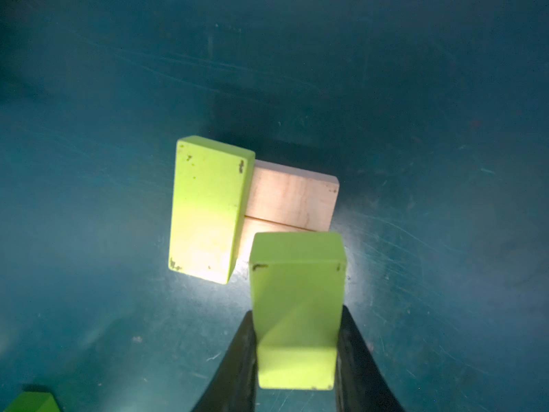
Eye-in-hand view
### How wide does the lime bar at x=298, y=263 measure? Roughly is fine.
3 cm

### What's the range from the camera to the lime bar at x=298, y=263? Roughly is fine.
7 cm

### What does the lime bar at x=298, y=263 measure lengthwise? Roughly is fine.
6 cm

